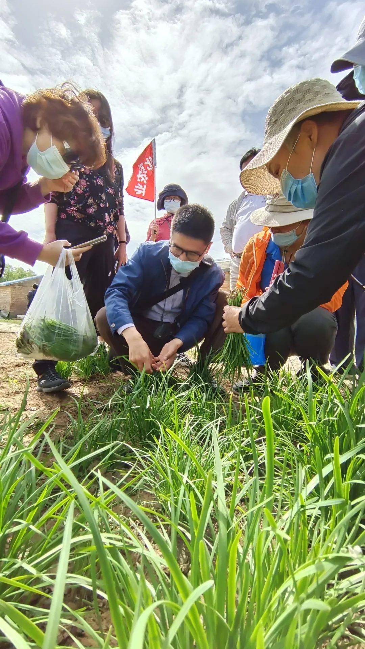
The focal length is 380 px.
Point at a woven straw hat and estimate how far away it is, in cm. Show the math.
Location: (284, 124)
Opposite edges: (243, 186), (325, 80)
Span in the image = √((325 − 243)² + (186 − 80)²) = 134 px
True span ≈ 30.4 cm
Distance from the camera = focal length × true span / span in the image = 380 × 30.4 / 134 = 86.2 cm
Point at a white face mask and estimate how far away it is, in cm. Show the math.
Location: (47, 161)
Opposite edges: (29, 150), (66, 172)
Span in the image = √((66 − 29)² + (172 − 150)²) = 43 px
True span ≈ 12.1 cm
Distance from the camera = focal length × true span / span in the image = 380 × 12.1 / 43 = 106.9 cm
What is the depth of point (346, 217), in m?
0.721
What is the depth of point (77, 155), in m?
1.101
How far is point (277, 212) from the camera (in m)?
1.233
